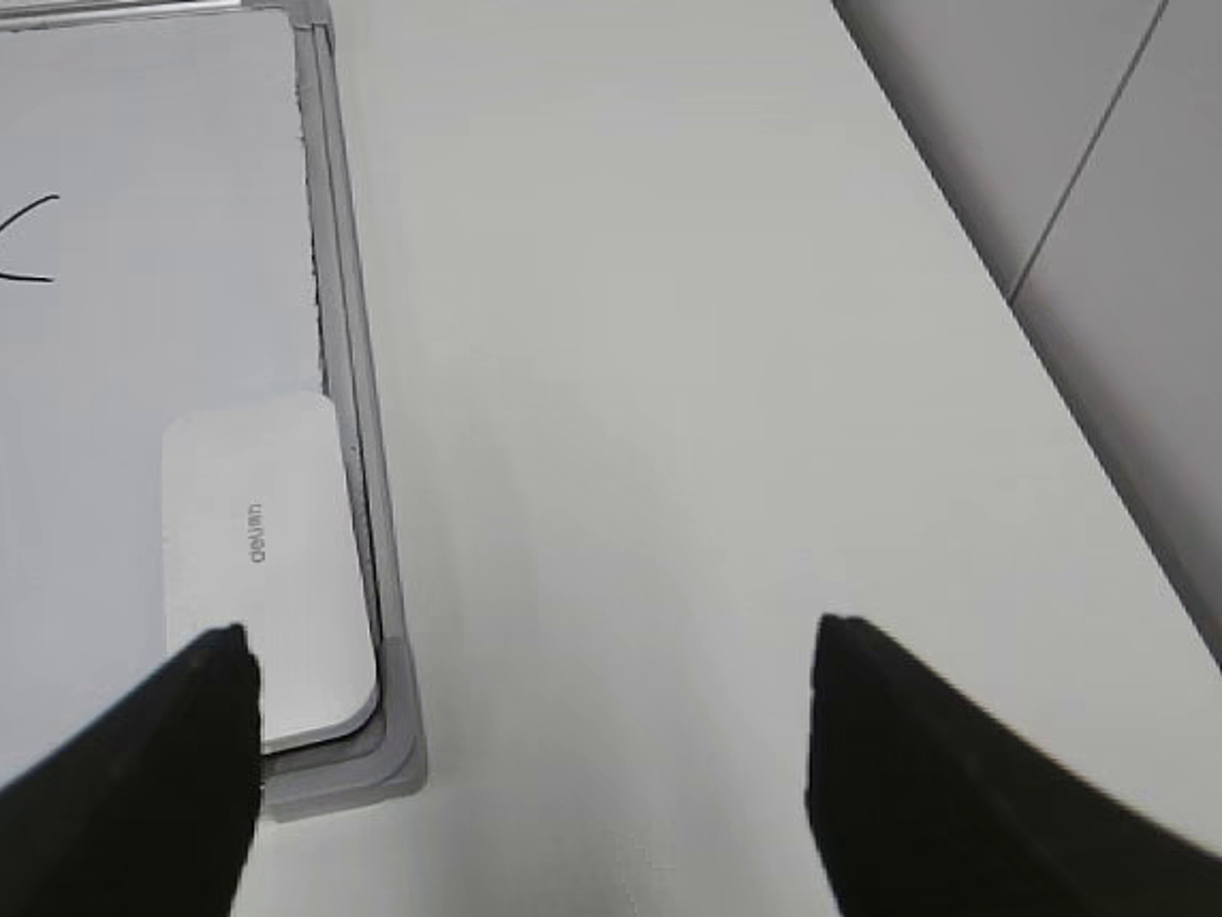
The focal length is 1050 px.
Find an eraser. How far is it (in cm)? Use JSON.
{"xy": [265, 567], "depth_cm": 35.8}
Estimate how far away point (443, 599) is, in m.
0.37
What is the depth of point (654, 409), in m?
0.42
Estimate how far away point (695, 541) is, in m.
0.39
